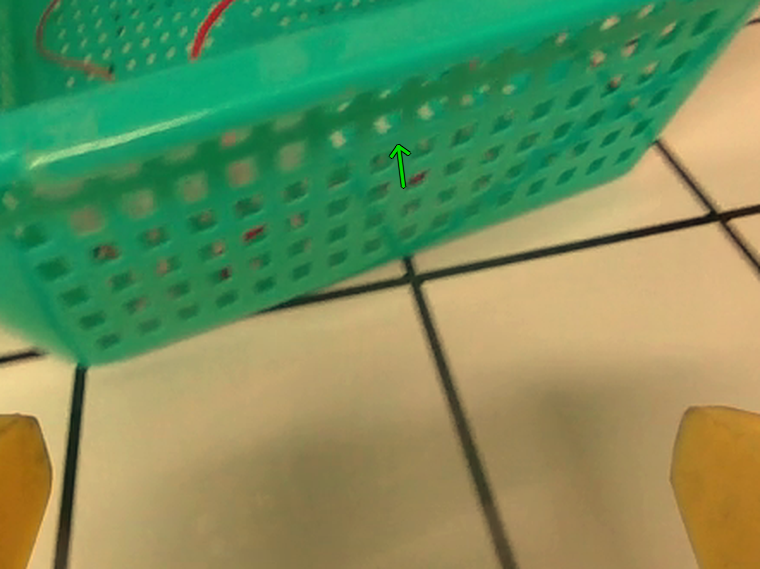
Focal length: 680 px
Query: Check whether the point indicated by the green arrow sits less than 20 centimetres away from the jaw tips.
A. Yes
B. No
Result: A
